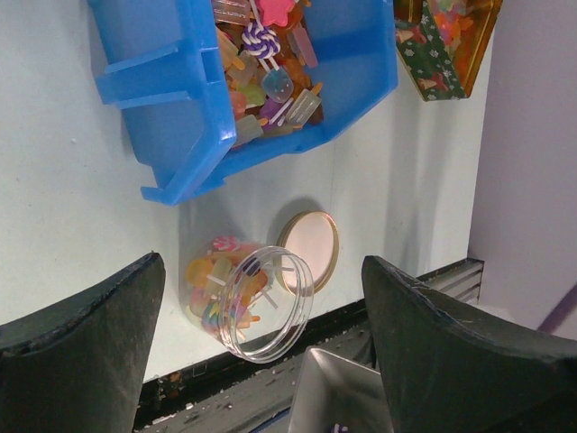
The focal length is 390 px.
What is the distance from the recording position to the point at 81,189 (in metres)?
0.227

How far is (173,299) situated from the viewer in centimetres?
28.6

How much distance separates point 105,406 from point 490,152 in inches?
32.72

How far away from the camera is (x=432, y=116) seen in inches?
21.78

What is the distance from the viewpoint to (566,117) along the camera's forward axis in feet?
2.264

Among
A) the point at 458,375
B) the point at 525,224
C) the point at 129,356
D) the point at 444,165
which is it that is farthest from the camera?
the point at 525,224

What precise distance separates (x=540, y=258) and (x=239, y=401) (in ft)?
2.128

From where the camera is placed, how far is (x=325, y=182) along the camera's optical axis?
1.311 feet

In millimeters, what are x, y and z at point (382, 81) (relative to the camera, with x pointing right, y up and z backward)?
(60, 87, -254)

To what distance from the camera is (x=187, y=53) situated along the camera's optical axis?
15.1cm

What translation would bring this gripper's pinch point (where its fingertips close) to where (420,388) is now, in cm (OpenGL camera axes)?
(4.3, -2.4, 5.2)

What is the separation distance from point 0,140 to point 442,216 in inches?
23.31

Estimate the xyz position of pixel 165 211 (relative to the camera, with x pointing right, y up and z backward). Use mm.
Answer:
(-88, 4, -271)

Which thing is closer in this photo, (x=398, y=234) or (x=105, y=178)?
(x=105, y=178)

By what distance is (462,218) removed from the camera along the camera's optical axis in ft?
2.279

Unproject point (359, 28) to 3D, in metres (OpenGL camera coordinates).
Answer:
(0.045, 0.120, -0.249)

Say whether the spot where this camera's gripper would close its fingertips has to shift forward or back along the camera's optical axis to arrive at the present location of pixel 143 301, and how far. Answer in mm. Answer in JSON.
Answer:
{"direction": "back", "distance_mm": 27}

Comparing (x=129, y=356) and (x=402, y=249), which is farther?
(x=402, y=249)

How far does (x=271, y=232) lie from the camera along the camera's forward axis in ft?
1.157

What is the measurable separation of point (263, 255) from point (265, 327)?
11.7 centimetres

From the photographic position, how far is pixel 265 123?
261mm

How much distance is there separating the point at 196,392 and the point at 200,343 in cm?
4.5

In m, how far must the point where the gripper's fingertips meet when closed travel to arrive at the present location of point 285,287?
0.221

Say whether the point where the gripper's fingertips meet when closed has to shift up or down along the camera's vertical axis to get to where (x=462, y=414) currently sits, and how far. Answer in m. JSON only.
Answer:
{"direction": "down", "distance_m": 0.021}

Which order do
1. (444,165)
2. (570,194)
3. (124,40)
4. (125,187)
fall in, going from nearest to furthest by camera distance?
(124,40)
(125,187)
(444,165)
(570,194)

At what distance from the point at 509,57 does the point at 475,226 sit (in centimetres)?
32.6

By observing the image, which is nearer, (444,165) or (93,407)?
(93,407)
